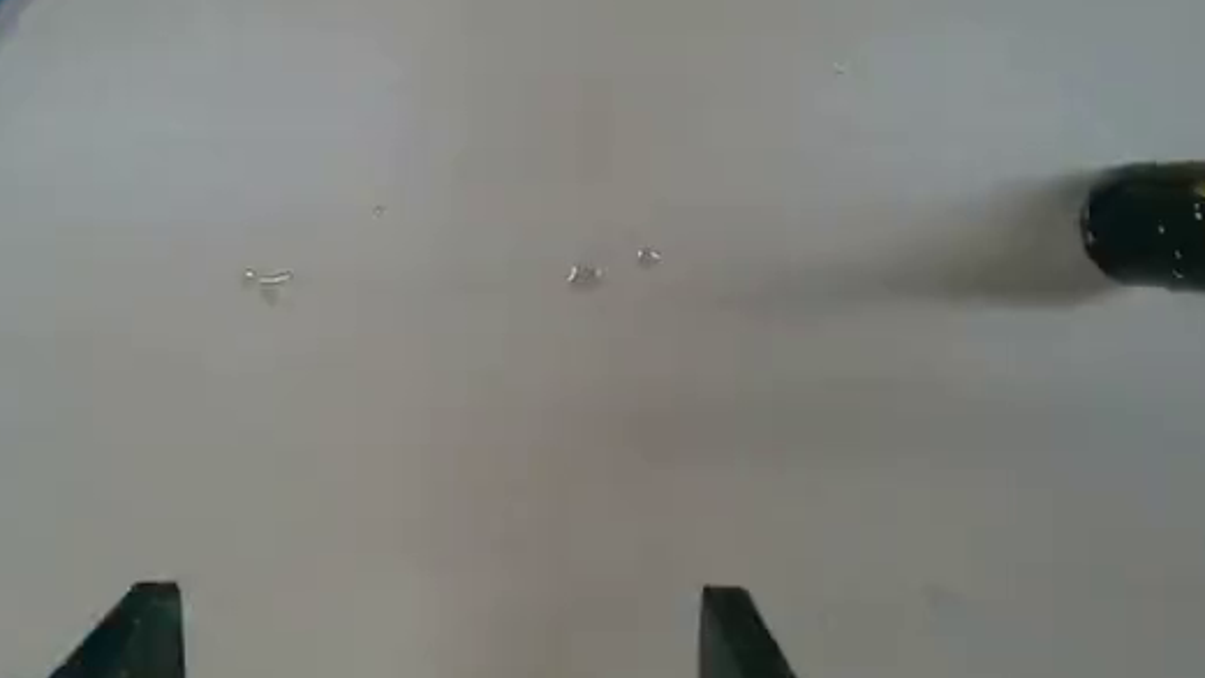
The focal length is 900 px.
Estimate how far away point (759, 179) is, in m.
0.637
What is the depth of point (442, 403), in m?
0.660
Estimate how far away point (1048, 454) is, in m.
0.664
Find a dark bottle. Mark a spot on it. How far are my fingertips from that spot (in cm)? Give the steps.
Where the fingertips would meet: at (446, 600), depth ≈ 15.6 cm
Dark bottle: at (1155, 220), depth ≈ 57.1 cm
Forward = object depth - fingertip depth = 57.1 - 15.6 = 41.5 cm
Right of the fingertips ≈ 43.3 cm
Down from the fingertips ≈ -10.7 cm
Total distance = √(forward² + right² + down²) = √(41.5² + 43.3² + (-10.7)²) = 60.9 cm
